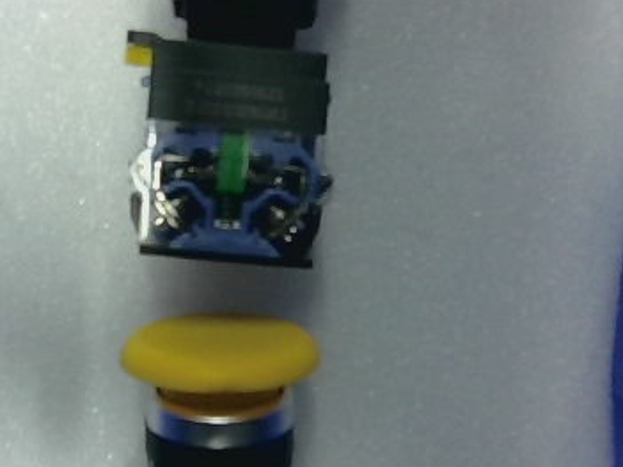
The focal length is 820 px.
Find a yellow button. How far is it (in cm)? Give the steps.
Position in the image: (201, 354)
Edge pixels: (121, 356), (316, 350)
Span in pixels = √((316 - 121)² + (356 - 350)²) = 195 px
Real span ≈ 3.9 cm
Depth = focal length · real span / span in pixels = 820 · 3.9 / 195 = 16.4 cm
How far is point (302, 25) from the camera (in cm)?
15.3
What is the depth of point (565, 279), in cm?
18.1
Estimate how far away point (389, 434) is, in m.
0.185
